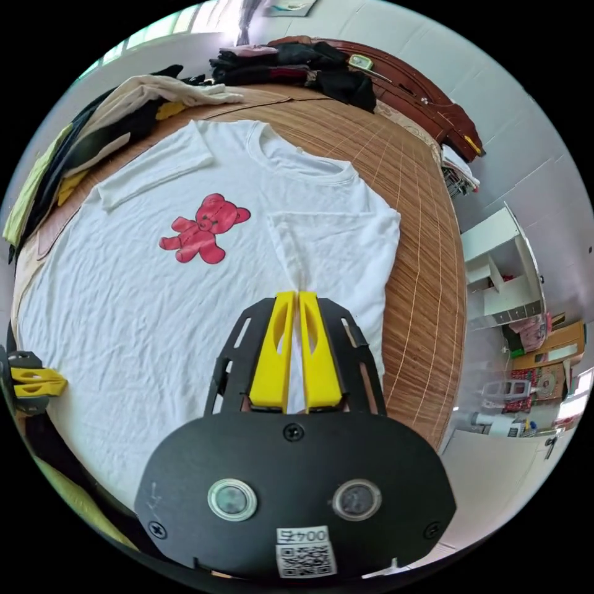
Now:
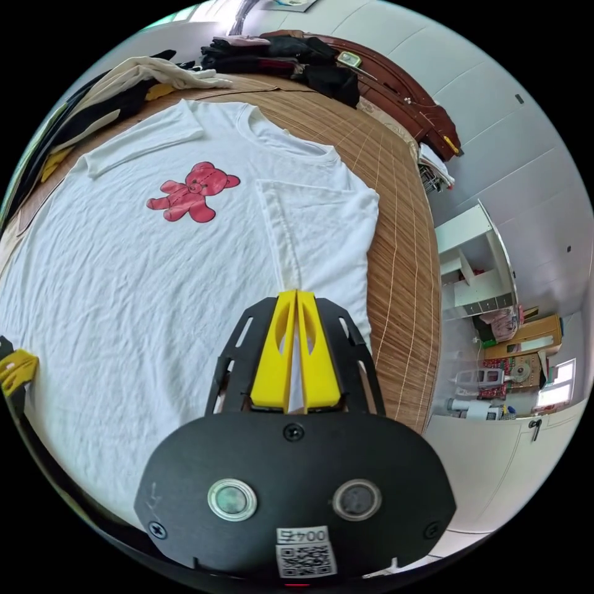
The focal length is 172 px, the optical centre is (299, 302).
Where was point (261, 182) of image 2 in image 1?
[272, 216]
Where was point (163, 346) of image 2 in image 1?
[181, 384]
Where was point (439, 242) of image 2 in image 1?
[466, 250]
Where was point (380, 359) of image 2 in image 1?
[393, 395]
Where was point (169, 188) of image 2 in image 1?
[180, 226]
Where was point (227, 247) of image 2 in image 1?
[237, 290]
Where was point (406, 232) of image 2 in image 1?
[431, 252]
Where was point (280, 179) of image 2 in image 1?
[292, 208]
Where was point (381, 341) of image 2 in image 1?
[396, 378]
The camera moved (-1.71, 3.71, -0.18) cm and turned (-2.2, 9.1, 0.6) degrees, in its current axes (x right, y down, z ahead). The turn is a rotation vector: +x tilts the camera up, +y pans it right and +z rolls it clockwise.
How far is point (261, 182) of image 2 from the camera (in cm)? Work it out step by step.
Match in image 1: (272, 216)
Lens distortion: too large to triangulate
Depth ≈ 19.4 cm
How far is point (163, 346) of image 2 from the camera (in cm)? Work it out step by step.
Match in image 1: (181, 384)
Lens distortion: too large to triangulate
Depth ≈ 11.3 cm
